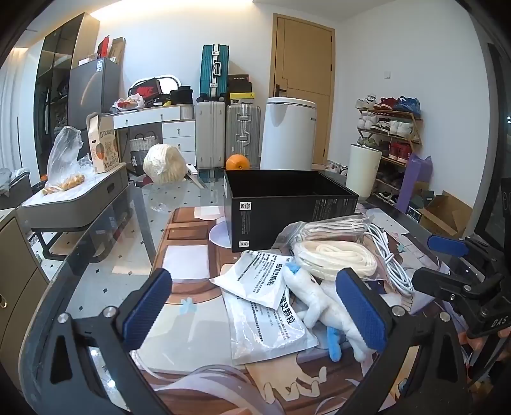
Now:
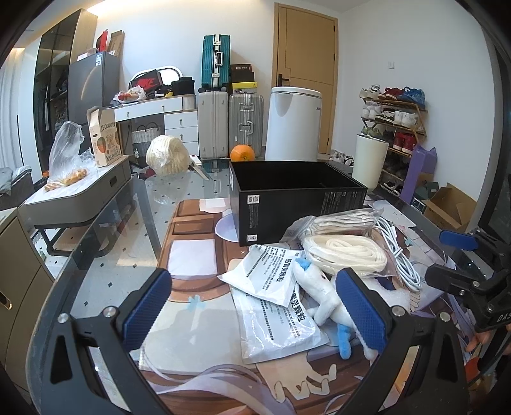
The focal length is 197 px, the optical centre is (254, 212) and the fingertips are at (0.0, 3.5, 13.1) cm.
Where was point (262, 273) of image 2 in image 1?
[253, 277]
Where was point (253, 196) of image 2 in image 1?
[245, 202]
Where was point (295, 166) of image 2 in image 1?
[287, 174]
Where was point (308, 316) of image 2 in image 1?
[298, 319]
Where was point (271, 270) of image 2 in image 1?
[262, 275]
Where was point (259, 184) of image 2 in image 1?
[251, 191]
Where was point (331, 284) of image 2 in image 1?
[320, 288]
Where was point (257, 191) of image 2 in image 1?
[249, 198]
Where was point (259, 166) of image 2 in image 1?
[252, 174]
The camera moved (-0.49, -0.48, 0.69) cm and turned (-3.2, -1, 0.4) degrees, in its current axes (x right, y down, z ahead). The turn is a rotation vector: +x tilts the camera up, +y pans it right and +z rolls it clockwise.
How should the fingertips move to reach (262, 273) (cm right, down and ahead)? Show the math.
Same point in image 1: (253, 277)
Lens distortion: small
Without the rotation = (253, 277) rotated by (3.2, 1, -0.4) degrees = (257, 265)
Disparity in y = 265 - 273 = -8 px, too small to triangulate
Estimated depth ≈ 18.2 cm
Right of the camera ≈ 0.7 cm
Down from the camera ≈ 5.8 cm
Offset = (right, down, depth) - fingertips = (0.7, 5.8, 18.2) - (0.0, 3.5, 13.1) = (0.7, 2.3, 5.1) cm
Would the fingertips close on that exact spot? no
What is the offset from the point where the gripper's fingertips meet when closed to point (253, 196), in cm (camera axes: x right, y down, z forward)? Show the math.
Same point in image 1: (245, 202)
Lens distortion: small
Without the rotation = (245, 202) rotated by (3.2, 1, -0.4) degrees = (248, 191)
Disparity in x = 248 - 253 = -5 px, too small to triangulate
Estimated depth ≈ 20.8 cm
Right of the camera = (x - centre x) · depth / focal length = (253 - 254) · 20.8 / 197 = -0.1 cm
Down from the camera = (y - centre y) · depth / focal length = (196 - 212) · 20.8 / 197 = -1.7 cm
Offset = (right, down, depth) - fingertips = (-0.1, -1.7, 20.8) - (0.0, 3.5, 13.1) = (-0.1, -5.2, 7.7) cm
Would the fingertips close on that exact spot? no
